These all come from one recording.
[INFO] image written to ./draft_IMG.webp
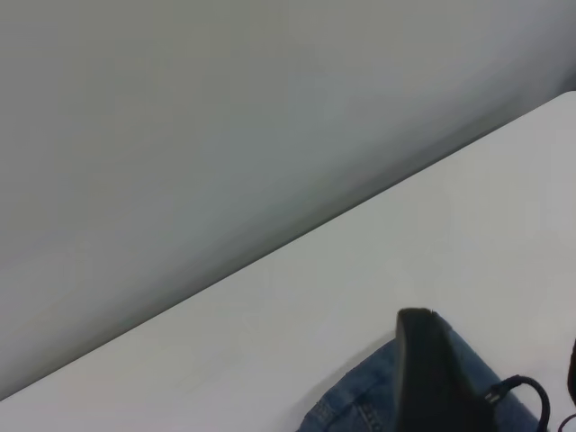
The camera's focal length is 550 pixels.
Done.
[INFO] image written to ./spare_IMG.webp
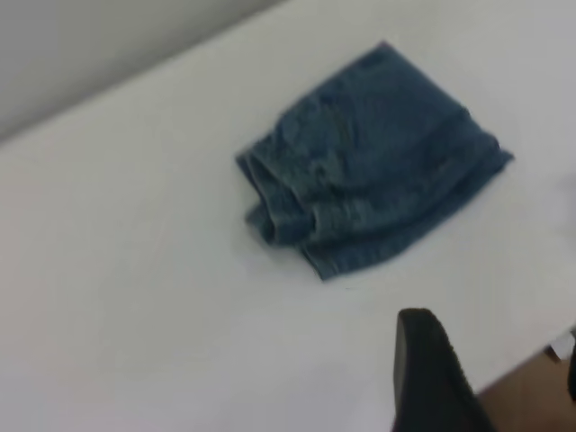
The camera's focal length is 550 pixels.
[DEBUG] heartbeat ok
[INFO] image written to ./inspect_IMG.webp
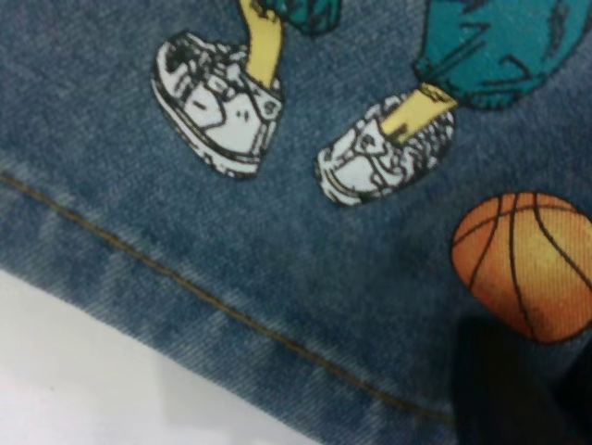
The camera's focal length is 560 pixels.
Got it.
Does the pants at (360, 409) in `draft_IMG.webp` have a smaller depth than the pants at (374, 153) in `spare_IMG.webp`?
Yes.
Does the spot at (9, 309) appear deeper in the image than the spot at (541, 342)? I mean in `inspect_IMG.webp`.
Yes.
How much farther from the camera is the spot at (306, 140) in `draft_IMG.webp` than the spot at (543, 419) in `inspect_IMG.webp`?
0.432 m.
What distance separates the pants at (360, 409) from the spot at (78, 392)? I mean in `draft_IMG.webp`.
0.229 m.
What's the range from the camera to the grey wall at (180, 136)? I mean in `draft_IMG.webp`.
0.423 m.
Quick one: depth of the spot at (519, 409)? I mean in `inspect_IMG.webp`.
0.089 m.
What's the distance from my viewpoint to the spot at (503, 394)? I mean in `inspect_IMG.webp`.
0.093 m.
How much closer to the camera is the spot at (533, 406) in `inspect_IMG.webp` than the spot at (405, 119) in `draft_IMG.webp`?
0.500 m.
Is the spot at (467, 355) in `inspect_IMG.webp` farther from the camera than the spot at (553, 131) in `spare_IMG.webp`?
No.
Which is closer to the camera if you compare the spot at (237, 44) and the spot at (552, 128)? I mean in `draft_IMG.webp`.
The spot at (237, 44).
